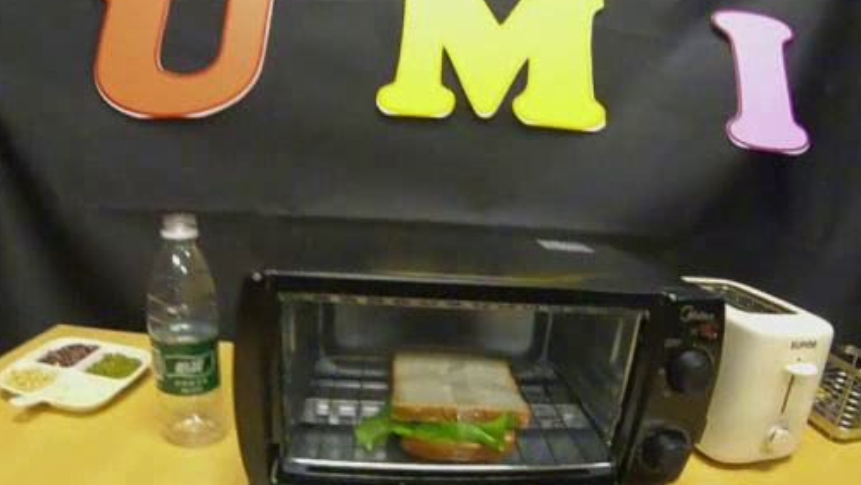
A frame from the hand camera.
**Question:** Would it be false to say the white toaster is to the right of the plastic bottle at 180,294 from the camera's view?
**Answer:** no

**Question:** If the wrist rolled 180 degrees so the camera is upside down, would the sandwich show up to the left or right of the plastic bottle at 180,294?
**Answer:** left

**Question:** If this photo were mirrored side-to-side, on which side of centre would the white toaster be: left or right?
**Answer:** left

